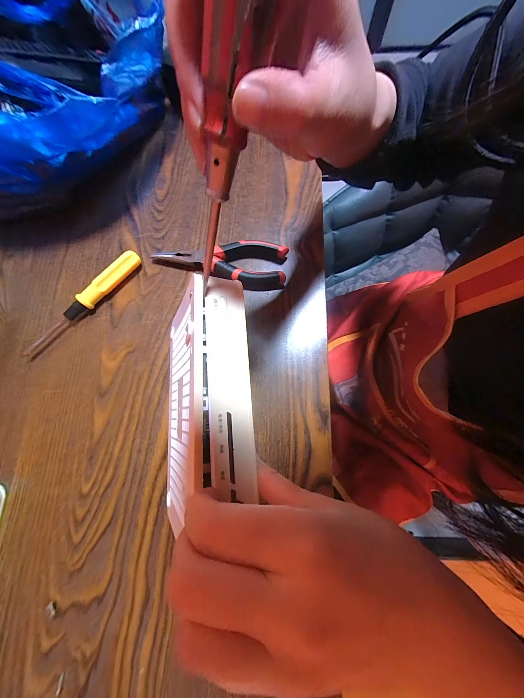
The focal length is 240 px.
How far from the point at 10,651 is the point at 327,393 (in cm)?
36.0

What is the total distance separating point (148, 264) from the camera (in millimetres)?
294

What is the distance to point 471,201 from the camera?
47.5 centimetres

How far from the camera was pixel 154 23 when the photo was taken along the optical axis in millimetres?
238

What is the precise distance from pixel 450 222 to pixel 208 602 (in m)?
0.709

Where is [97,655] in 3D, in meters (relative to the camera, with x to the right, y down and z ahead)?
(-0.137, 0.257, 0.201)

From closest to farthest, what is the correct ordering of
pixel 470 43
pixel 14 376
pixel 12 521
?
pixel 470 43 < pixel 12 521 < pixel 14 376

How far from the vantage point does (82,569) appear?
218 millimetres

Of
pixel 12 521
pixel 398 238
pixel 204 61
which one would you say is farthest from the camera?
pixel 398 238

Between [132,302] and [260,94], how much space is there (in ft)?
0.827

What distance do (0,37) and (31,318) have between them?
304mm

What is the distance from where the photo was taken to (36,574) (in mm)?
219

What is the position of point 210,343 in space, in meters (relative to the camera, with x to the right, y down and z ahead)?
(-0.034, -0.004, 0.157)

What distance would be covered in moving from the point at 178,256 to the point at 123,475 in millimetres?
242

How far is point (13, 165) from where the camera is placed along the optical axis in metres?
0.240

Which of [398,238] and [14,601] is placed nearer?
[14,601]

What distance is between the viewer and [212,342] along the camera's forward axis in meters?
0.158

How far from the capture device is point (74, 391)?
0.848ft

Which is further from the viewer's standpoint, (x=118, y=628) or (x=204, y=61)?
(x=118, y=628)

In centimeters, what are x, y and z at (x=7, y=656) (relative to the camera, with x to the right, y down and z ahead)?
(-21.7, 26.3, 20.5)

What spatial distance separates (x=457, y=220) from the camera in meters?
0.511

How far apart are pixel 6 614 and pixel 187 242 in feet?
1.315

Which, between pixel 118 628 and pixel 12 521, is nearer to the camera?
pixel 118 628
